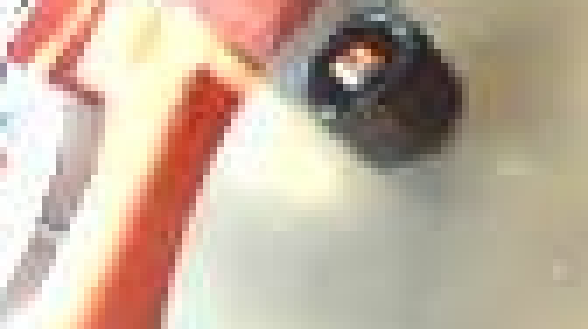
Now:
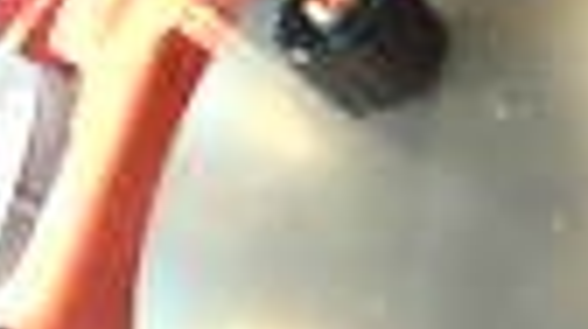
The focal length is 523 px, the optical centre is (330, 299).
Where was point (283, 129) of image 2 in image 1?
[308, 178]
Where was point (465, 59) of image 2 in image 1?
[481, 116]
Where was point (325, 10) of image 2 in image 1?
[352, 71]
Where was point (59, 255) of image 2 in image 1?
[83, 282]
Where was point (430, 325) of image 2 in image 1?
out of view
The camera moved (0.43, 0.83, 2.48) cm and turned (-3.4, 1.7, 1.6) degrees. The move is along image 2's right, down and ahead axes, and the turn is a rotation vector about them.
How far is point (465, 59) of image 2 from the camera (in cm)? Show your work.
In image 1: (481, 116)
Lens distortion: too large to triangulate
Depth ~ 37.8 cm
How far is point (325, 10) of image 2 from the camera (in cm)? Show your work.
In image 1: (352, 71)
Lens distortion: too large to triangulate
Depth ~ 32.8 cm
